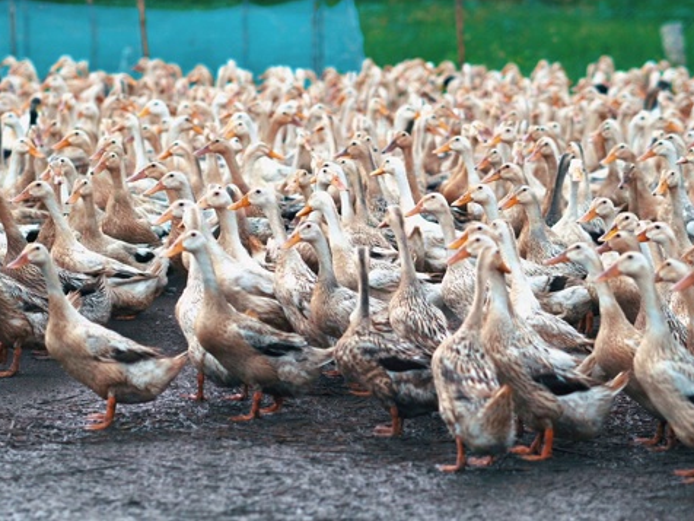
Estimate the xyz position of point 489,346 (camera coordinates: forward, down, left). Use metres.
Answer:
(13.81, 0.46, -0.76)

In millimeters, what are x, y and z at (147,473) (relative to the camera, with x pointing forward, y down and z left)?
(13295, 1090, 1019)

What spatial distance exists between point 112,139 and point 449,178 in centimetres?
357

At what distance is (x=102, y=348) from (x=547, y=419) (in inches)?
112

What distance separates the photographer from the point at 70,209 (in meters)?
22.2

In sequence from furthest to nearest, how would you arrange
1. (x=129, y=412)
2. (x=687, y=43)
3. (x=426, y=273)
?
(x=687, y=43)
(x=426, y=273)
(x=129, y=412)

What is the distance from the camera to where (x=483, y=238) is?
14.6m

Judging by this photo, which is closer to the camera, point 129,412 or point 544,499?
point 544,499

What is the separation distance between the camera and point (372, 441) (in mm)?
14399

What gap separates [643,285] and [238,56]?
31025mm

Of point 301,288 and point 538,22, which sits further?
point 538,22

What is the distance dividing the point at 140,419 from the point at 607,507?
156 inches

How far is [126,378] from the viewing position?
14.8 meters

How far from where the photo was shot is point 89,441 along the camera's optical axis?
14467 mm

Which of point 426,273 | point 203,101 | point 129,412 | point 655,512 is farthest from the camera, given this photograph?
point 203,101

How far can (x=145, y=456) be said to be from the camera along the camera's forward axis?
1390cm

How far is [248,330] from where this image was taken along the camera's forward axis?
1522 centimetres

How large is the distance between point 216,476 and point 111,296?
19.6ft

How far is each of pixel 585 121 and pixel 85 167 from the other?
8.57 meters

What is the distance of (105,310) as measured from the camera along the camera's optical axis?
1868 centimetres

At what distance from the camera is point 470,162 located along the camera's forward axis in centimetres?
2402

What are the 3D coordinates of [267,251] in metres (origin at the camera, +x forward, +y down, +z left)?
(19.66, -0.07, 0.60)

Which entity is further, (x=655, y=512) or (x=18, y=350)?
(x=18, y=350)
